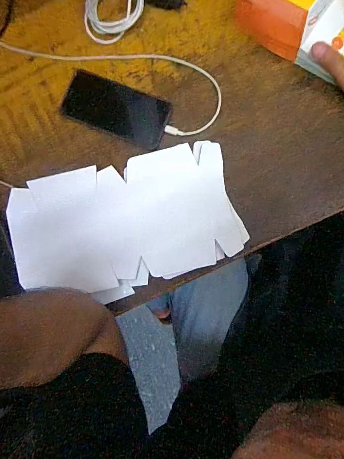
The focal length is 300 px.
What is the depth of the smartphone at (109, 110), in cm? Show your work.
Edges: (67, 88), (164, 130)
Real size parallel to the image plane ≈ 16.0 cm
Apparent size = √((164 − 67)² + (130 − 88)²) = 106 px
Depth = focal length × real size ÷ apparent size = 300 × 16.0 ÷ 106 = 45.3 cm
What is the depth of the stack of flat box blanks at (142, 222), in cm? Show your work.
Edges: (14, 261), (234, 208)
Real size parallel to the image plane ≈ 32.5 cm
Apparent size = √((234 − 14)² + (261 − 208)²) = 226 px
Depth = focal length × real size ÷ apparent size = 300 × 32.5 ÷ 226 = 43.1 cm
